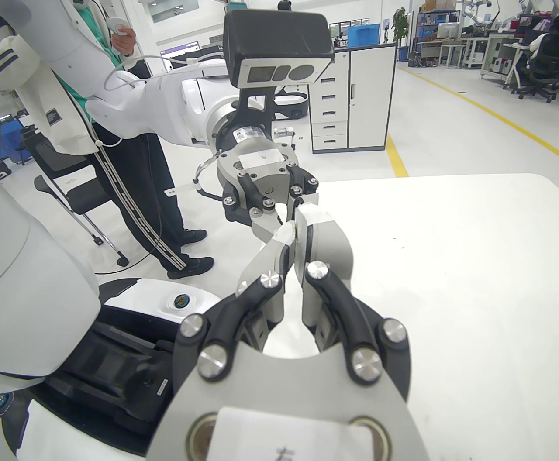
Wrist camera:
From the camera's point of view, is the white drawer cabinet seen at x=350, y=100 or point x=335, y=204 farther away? the white drawer cabinet seen at x=350, y=100
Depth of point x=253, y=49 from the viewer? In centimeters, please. about 11 cm
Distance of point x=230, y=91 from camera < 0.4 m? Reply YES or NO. YES
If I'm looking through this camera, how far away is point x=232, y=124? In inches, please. about 8 in
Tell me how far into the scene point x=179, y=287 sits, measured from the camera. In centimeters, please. about 72 cm
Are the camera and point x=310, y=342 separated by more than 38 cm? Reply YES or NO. NO
